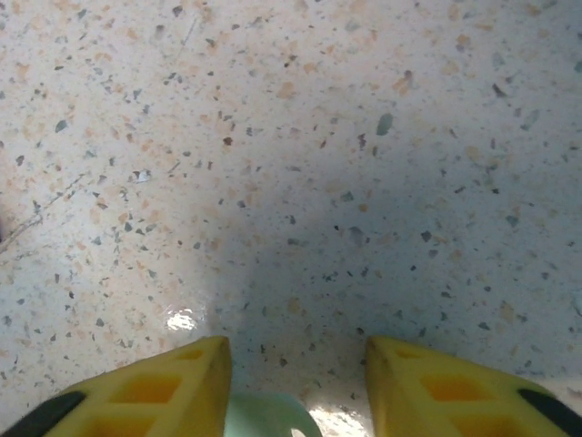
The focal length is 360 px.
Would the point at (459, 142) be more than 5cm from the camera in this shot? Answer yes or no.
Yes.
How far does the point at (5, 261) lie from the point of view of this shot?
12cm.
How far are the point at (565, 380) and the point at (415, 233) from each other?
5cm.
